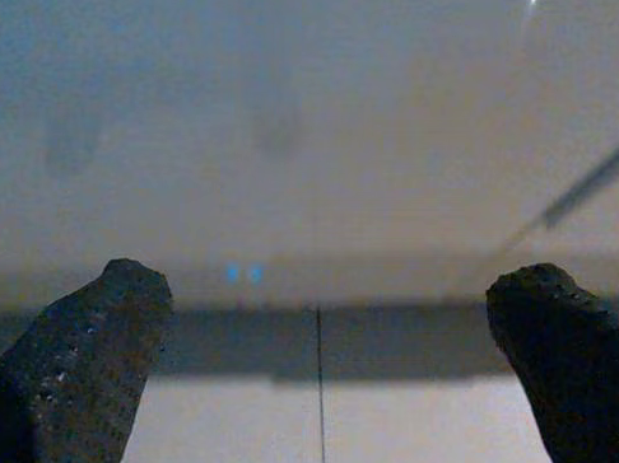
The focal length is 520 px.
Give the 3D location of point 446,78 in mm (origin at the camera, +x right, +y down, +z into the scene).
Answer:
(61, -69, 230)

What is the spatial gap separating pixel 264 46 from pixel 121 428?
0.545 feet

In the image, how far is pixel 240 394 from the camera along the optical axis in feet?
2.250

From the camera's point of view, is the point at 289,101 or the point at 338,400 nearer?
the point at 289,101

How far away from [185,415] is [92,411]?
0.662 metres

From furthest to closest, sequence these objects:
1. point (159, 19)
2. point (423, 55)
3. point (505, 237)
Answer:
point (505, 237), point (423, 55), point (159, 19)

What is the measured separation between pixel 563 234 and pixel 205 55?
351 millimetres

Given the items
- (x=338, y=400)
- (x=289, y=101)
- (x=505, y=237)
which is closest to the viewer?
(x=289, y=101)

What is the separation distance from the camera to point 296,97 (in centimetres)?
23.8

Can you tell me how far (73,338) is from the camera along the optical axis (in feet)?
0.222

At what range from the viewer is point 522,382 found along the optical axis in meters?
0.093

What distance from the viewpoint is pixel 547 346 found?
0.272 feet

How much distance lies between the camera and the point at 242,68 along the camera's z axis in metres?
0.217

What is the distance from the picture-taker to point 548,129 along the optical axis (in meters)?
0.276

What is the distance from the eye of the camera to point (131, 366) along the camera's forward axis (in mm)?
82

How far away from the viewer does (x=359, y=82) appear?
230 millimetres

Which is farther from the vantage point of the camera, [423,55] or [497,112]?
[497,112]

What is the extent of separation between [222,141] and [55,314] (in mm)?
211

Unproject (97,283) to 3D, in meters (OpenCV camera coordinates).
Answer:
(-0.036, 0.009, 0.085)

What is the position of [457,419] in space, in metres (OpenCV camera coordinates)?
(0.197, 0.250, 0.674)

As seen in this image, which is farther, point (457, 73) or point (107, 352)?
point (457, 73)

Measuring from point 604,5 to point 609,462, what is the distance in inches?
7.31

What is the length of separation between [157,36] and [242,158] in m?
0.104
